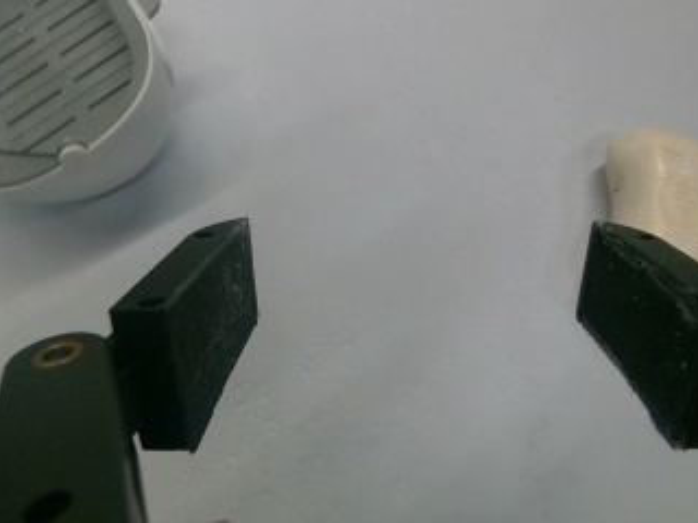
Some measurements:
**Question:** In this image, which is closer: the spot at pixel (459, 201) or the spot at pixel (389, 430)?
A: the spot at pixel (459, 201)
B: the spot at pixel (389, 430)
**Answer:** B

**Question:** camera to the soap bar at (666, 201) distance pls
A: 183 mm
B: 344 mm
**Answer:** A

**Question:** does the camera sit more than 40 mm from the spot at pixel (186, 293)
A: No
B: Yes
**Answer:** B

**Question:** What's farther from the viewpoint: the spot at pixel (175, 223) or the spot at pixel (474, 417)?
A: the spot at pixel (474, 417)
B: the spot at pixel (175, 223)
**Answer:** B

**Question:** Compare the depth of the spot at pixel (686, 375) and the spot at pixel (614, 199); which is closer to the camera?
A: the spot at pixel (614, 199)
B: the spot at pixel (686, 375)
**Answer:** B

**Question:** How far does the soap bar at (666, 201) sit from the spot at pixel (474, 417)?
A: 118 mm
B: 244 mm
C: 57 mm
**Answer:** A

